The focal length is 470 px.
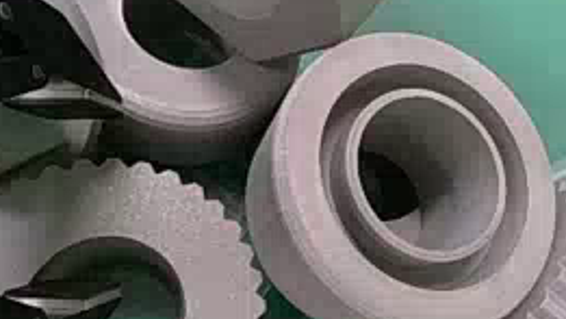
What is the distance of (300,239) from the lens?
5.03 inches

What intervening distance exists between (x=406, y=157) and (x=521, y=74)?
0.055 metres

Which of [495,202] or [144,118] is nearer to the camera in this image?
[495,202]

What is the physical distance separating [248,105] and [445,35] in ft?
0.277

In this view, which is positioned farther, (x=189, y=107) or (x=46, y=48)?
(x=189, y=107)

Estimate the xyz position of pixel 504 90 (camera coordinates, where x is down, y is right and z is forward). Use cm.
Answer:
(-2.4, 7.7, 16.1)

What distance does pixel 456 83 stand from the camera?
15.9 centimetres

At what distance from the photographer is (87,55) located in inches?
6.18

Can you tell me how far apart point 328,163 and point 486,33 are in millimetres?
87

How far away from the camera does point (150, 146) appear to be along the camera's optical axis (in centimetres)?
20.1

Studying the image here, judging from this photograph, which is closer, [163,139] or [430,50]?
[430,50]

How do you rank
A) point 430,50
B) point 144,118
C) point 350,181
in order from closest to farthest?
point 350,181 → point 430,50 → point 144,118

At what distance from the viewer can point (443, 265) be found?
0.450ft

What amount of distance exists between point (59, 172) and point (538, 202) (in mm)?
157

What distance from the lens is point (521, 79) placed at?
0.183m

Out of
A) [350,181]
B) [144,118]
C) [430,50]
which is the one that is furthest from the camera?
[144,118]

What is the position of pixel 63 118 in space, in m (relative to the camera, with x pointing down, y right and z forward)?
(-0.014, -0.075, 0.167)

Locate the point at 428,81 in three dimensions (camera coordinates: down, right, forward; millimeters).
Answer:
(-27, 50, 160)

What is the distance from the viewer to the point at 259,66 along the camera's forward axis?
0.633 feet

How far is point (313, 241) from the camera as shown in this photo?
4.96 inches

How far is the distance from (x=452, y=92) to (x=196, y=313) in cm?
11.4

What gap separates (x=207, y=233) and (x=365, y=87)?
7.2 cm

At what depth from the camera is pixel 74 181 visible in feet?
0.515
